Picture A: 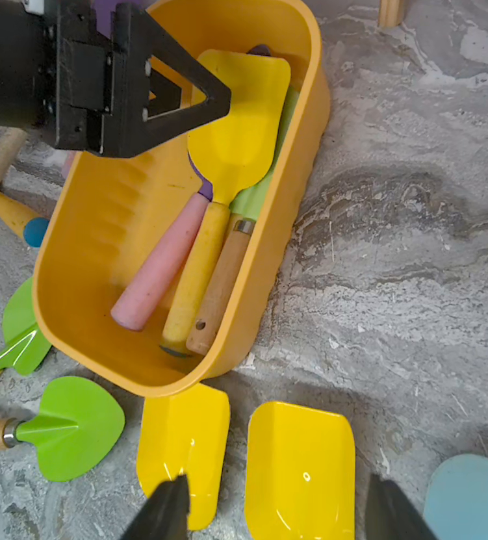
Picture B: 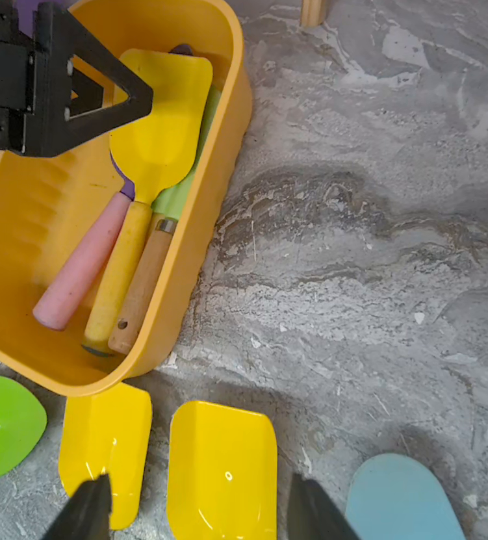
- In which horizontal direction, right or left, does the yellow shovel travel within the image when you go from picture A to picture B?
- left
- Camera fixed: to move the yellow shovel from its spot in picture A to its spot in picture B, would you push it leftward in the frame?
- yes
